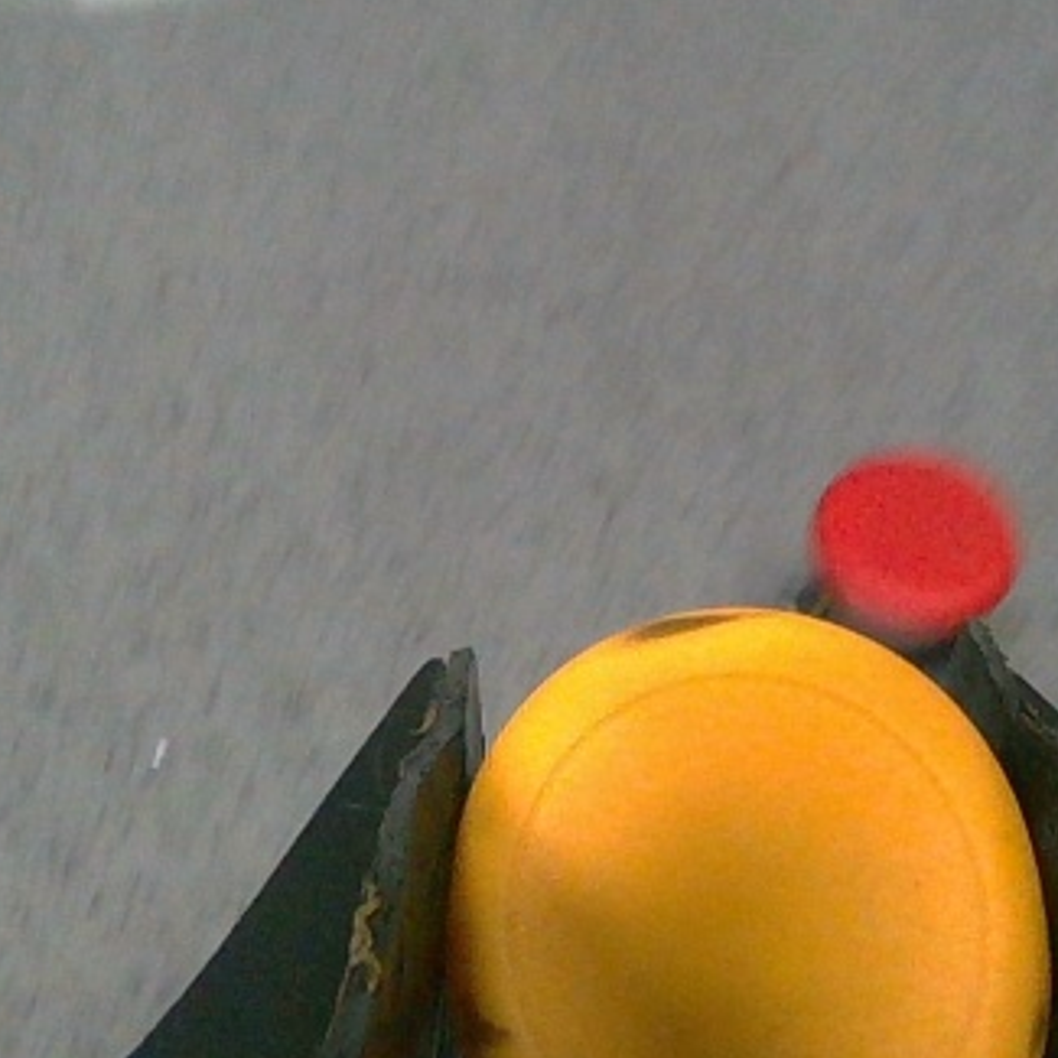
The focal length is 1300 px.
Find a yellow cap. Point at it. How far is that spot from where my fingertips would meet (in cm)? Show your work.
Where the fingertips would meet: pixel (685, 683), depth ≈ 10.2 cm
Yellow cap: pixel (750, 942), depth ≈ 7.5 cm
Ahead = object depth − fingertip depth = 7.5 − 10.2 = -2.7 cm
Right of the fingertips ≈ 0.2 cm
Down from the fingertips ≈ 1.0 cm
Straight-line distance = √(ahead² + right² + down²) = √((-2.7)² + 0.2² + 1.0²) = 2.9 cm
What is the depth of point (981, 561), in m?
0.235
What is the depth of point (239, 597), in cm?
32.9
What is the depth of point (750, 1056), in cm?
7.3
